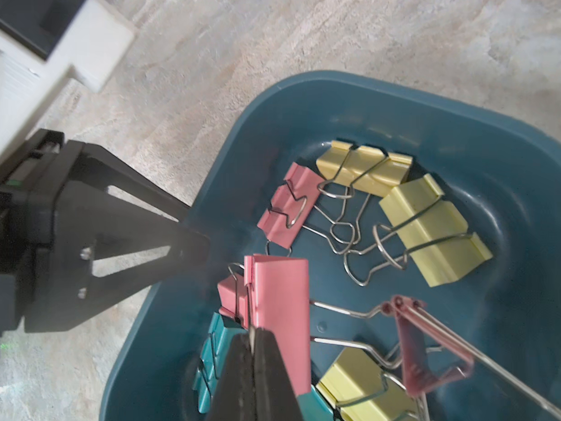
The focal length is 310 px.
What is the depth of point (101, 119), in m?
0.35
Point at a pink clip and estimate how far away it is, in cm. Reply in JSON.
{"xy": [295, 195], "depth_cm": 20.2}
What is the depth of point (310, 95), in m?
0.17
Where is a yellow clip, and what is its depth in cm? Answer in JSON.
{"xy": [356, 159], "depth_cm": 18.7}
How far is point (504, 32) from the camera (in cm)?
18.5
